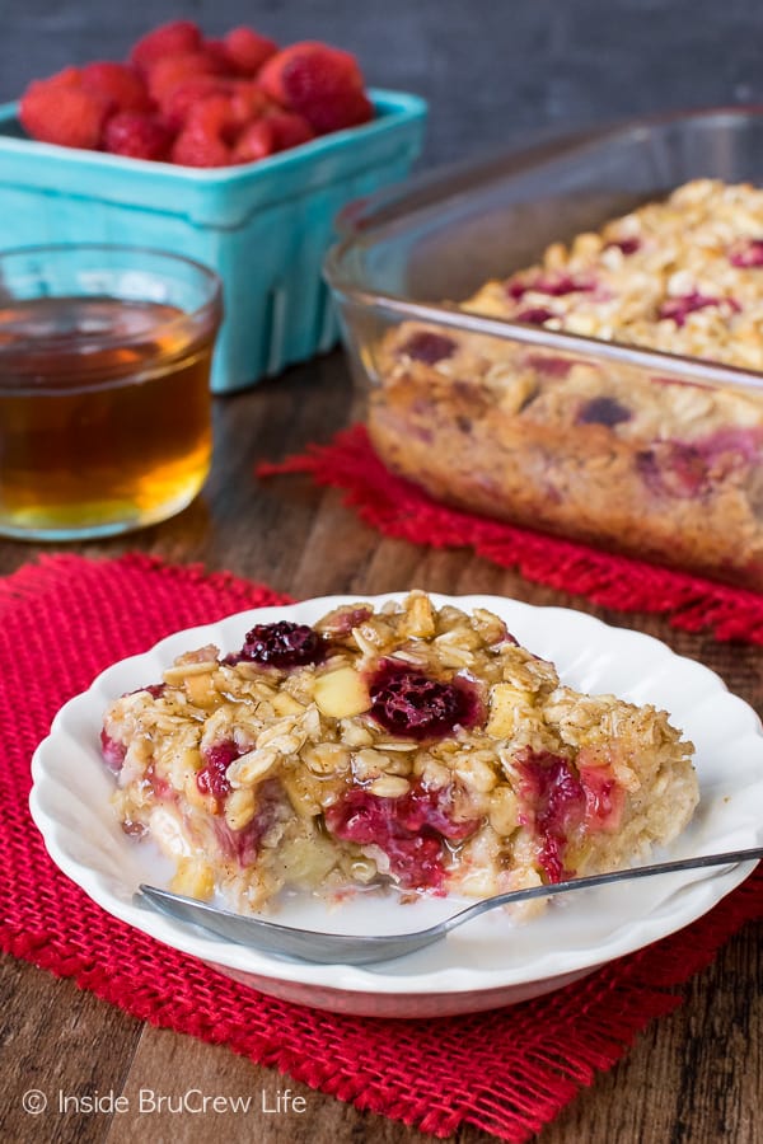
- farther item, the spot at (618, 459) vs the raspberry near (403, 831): the spot at (618, 459)
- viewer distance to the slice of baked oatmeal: 362 millimetres
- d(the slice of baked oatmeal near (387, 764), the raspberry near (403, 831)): 12 millimetres
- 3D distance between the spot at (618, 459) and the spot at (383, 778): 132 millimetres
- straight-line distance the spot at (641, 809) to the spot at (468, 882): 32 millimetres
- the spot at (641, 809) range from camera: 365 millimetres
